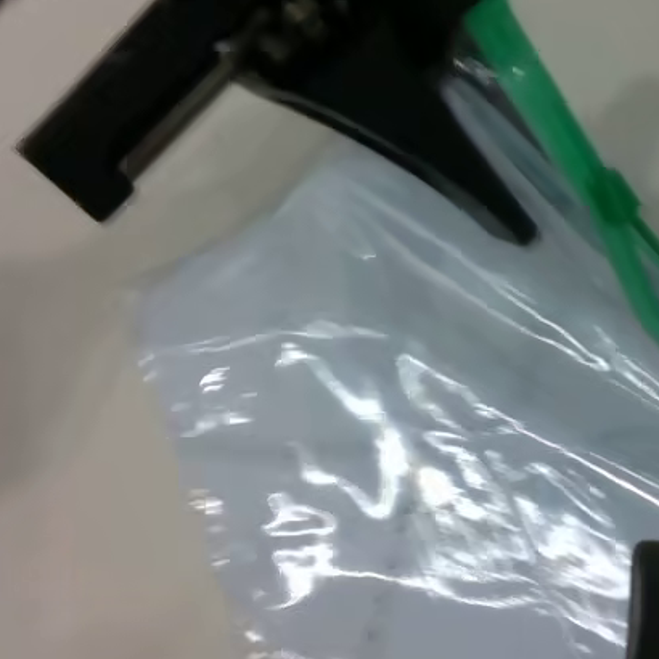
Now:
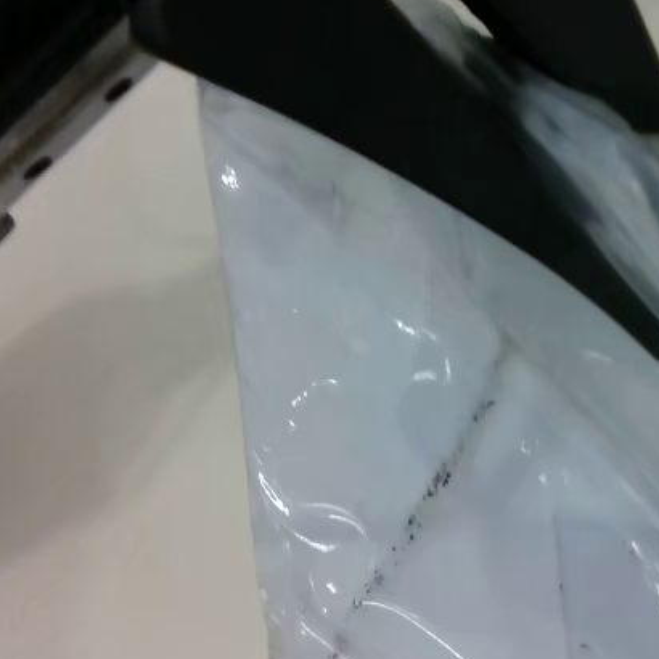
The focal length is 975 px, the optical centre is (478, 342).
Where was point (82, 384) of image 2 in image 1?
[33, 375]
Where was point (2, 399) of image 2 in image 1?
out of view
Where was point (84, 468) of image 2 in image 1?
[45, 452]
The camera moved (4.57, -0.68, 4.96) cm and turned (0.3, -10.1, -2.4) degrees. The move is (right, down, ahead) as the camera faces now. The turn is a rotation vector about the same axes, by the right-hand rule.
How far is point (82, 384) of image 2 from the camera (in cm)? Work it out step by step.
In image 1: (33, 375)
Lens distortion: small
Corrected for the turn = (33, 375) rotated by (-0.3, 10.1, 2.4) degrees = (226, 364)
Shift in x = 226 - 82 = 144 px
Pixels from centre = 226 - 478 = -252 px
Depth = (focal length · move right - pixels from centre · move ahead) / shift = (975 · 4.57 - (-252) · 4.96) / 144 = (4455.75 - (-1249.92)) / 144 = 5705.67 / 144 = 39.6 cm
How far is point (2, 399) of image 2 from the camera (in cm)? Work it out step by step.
In image 1: out of view, so can't triangulate
Depth by eye ≈ 41.3 cm
